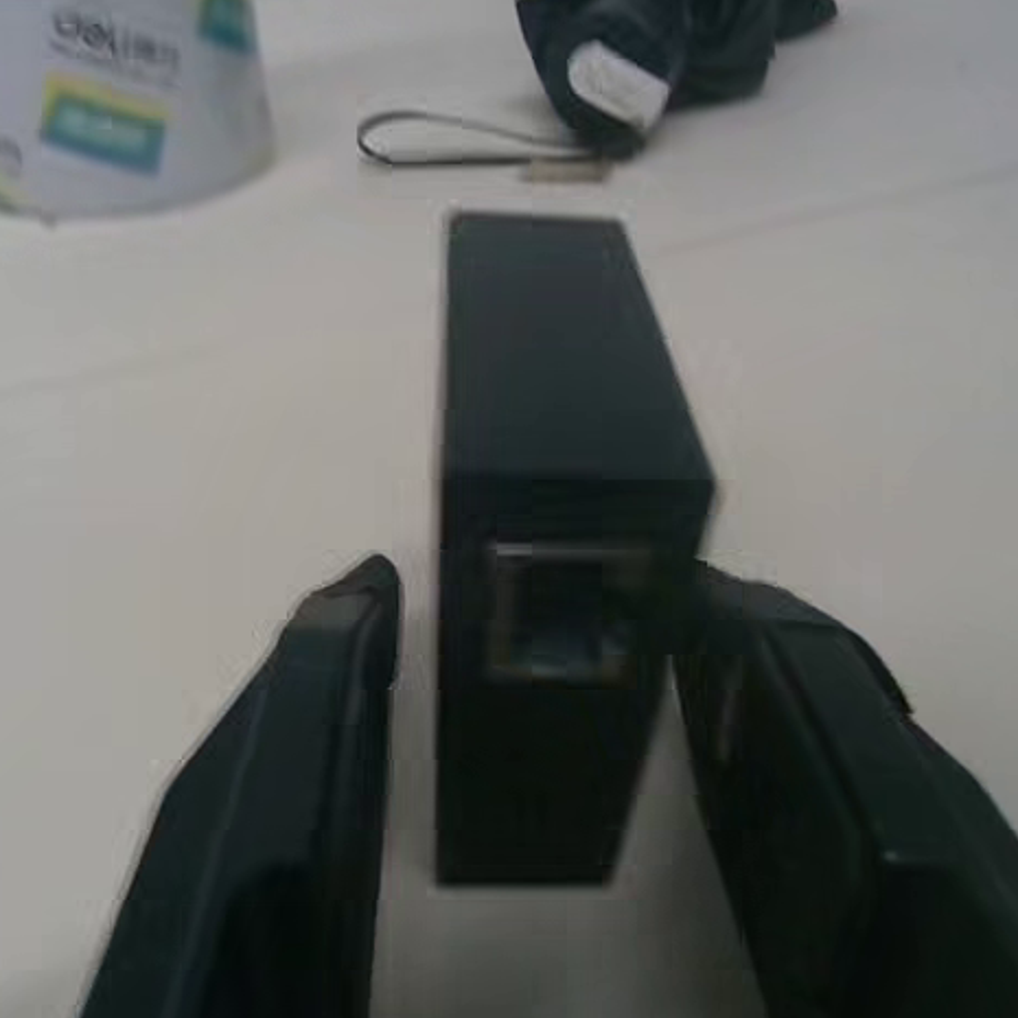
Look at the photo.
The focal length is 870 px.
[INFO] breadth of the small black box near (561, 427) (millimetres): 22
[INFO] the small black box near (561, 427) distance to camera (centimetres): 7.6
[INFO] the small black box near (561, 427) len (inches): 3.1
